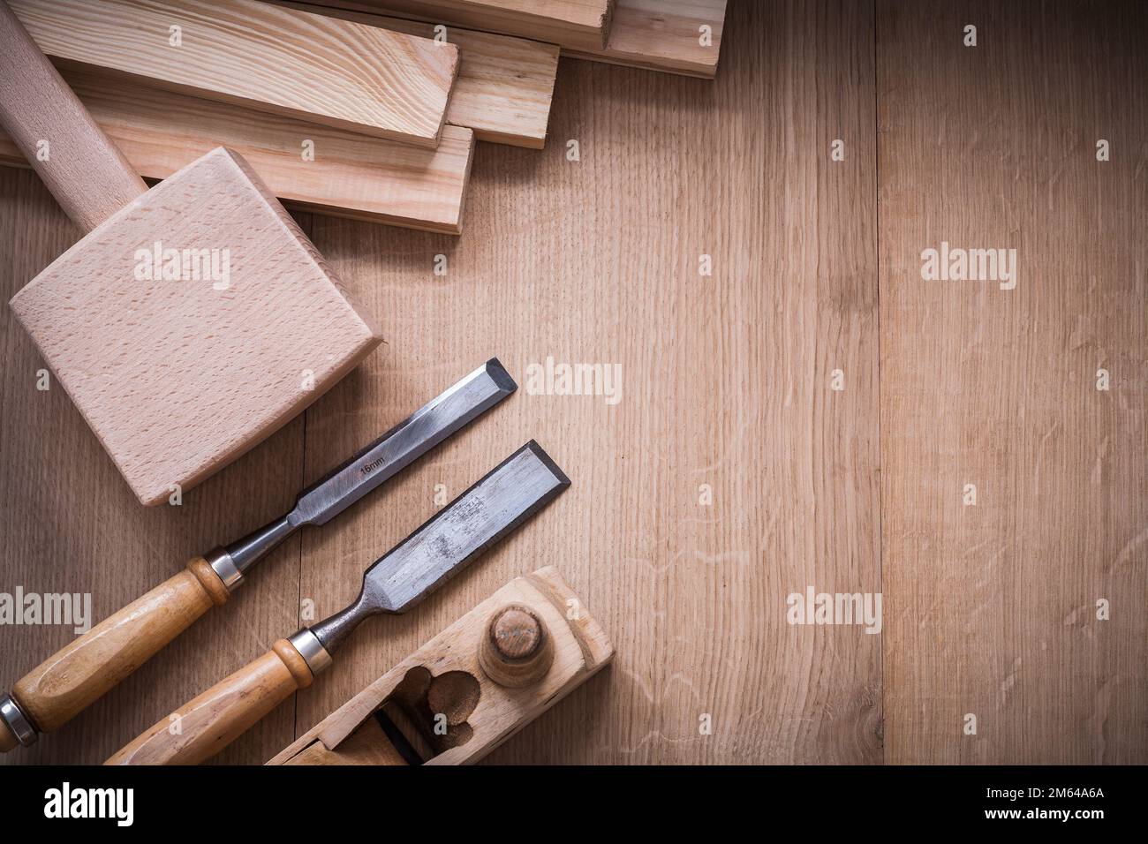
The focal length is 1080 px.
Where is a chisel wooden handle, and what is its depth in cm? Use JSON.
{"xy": [222, 712], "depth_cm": 44.8}
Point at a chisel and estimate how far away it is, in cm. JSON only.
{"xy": [374, 599], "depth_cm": 47.5}
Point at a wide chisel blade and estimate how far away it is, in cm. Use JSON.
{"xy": [451, 538], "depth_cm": 48.6}
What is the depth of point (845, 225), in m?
0.516
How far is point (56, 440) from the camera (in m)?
0.494
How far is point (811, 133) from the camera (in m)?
0.518
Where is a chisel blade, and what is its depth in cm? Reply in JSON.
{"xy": [404, 445], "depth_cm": 49.0}
